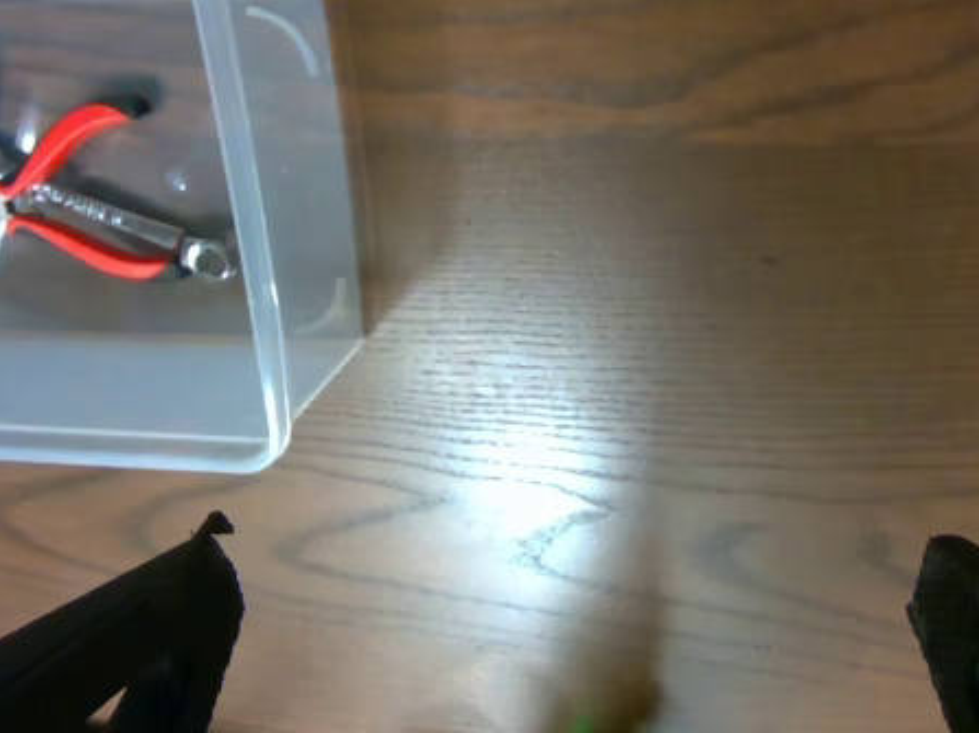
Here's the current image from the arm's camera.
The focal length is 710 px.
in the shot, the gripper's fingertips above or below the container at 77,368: below
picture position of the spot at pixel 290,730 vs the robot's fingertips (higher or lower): lower
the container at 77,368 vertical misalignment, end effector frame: down 9 cm
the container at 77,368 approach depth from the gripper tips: 24 cm
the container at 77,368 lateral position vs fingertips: left 25 cm
